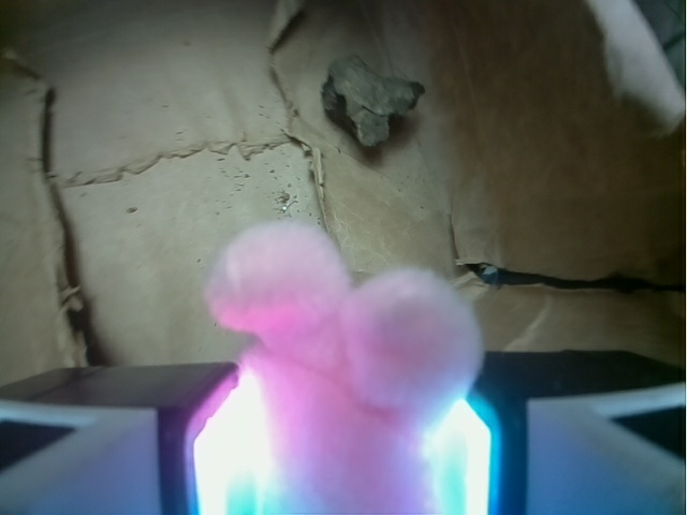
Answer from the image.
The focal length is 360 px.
[INFO] distance from the surface at (202, 241) to the surface at (443, 209): 0.133 m
[INFO] viewer distance to the surface at (198, 343): 0.170 m
[INFO] camera range to the surface at (220, 75): 0.192 m
[INFO] sensor-to-surface at (454, 158) distance: 0.198 m
[INFO] measured depth of the surface at (269, 107): 0.197 m
